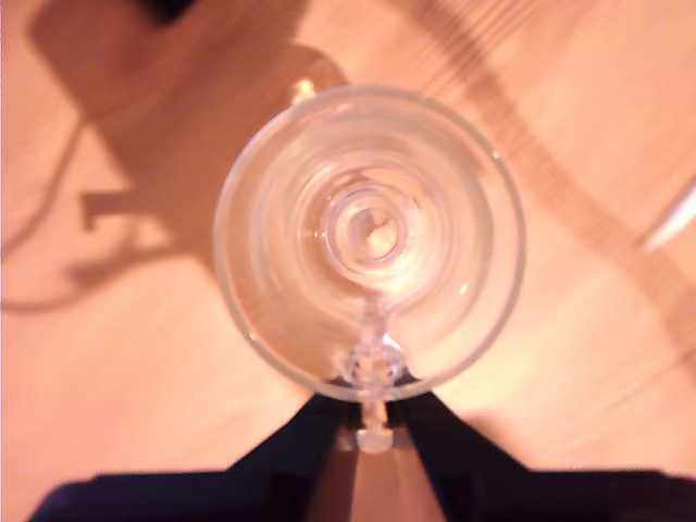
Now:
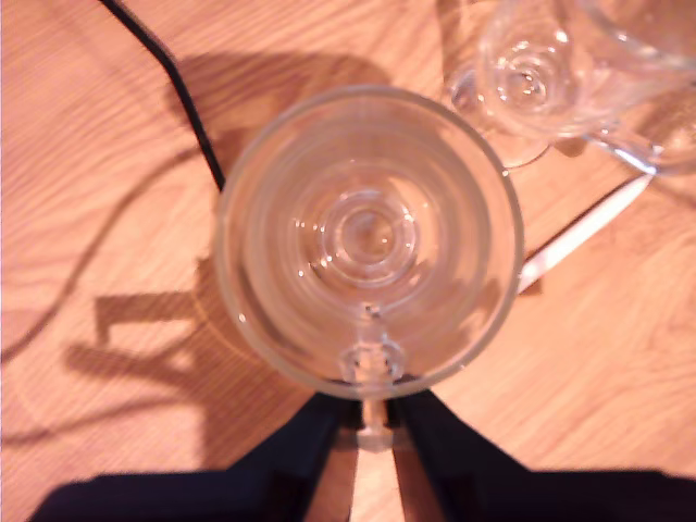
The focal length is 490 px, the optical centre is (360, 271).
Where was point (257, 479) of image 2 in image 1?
on the gripper
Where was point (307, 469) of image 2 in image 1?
on the gripper
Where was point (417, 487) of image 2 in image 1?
on the gripper
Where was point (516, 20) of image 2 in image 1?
out of view
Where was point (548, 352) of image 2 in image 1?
out of view
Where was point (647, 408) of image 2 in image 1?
out of view
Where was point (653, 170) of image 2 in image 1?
out of view
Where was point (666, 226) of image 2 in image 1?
out of view
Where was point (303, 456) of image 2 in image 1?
on the gripper
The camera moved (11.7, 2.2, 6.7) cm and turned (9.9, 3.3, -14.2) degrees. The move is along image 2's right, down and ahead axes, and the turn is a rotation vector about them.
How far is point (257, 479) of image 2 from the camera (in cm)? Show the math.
Same point in image 1: it moves with the camera, so can't triangulate
Depth: about 5.8 cm
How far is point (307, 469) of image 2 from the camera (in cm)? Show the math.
Same point in image 1: it moves with the camera, so can't triangulate
Depth: about 8.0 cm
